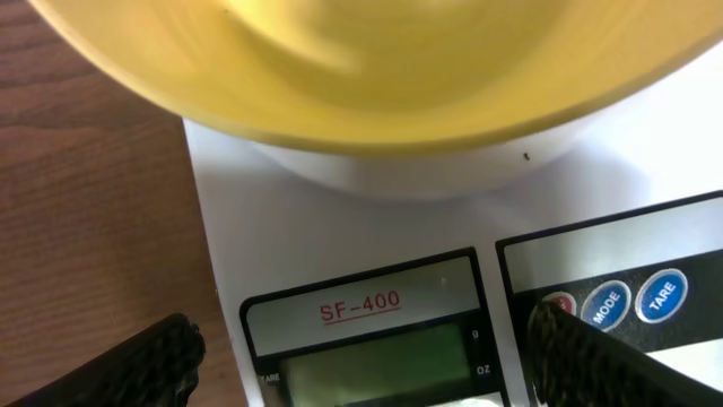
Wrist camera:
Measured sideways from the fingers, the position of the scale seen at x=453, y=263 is 1 in to the right.
